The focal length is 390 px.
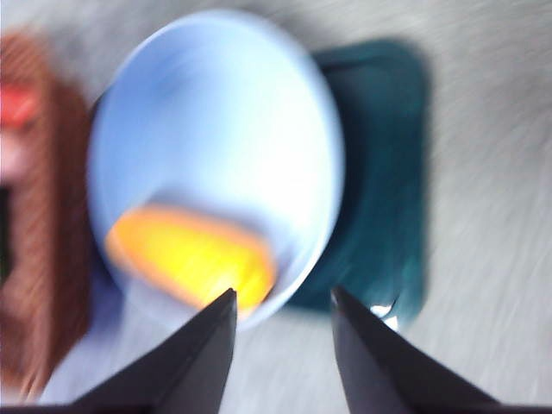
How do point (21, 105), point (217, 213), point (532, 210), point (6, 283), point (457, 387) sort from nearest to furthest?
point (457, 387), point (532, 210), point (217, 213), point (21, 105), point (6, 283)

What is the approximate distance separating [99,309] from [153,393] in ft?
1.020

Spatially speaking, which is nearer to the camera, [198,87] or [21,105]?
[198,87]

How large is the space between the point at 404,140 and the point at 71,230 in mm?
260

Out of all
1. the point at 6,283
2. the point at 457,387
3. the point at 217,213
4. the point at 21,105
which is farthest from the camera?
the point at 6,283

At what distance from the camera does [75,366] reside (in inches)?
14.16

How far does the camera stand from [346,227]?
22.9 cm

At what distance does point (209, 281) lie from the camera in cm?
22.0

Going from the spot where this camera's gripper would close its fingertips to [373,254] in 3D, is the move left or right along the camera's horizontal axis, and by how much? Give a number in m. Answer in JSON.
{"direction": "right", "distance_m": 0.050}

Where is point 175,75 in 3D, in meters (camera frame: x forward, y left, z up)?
(0.280, 0.077, 0.094)

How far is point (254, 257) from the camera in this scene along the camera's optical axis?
0.217m

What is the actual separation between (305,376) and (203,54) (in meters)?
0.222

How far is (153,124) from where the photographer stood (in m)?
0.298

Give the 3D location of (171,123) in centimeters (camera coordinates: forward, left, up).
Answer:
(29.3, 8.4, 6.2)

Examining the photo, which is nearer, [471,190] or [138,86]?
[471,190]

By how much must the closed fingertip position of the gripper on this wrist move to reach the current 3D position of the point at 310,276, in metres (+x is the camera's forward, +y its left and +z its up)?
(0.118, -0.016, -0.014)

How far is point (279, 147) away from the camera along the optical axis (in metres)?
0.249

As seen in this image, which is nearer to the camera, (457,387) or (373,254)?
(457,387)

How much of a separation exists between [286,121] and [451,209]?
11.0 cm

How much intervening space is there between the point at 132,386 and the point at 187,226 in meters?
0.175

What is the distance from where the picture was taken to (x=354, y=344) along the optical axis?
9.3 centimetres

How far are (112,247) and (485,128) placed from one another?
0.817 ft

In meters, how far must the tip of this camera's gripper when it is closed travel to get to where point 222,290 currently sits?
0.102

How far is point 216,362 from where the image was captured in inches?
3.75

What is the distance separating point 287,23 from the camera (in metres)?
0.252

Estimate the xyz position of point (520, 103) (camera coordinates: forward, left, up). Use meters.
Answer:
(0.188, -0.114, 0.050)

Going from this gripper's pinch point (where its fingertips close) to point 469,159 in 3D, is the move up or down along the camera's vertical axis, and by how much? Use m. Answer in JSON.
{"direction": "up", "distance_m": 0.053}
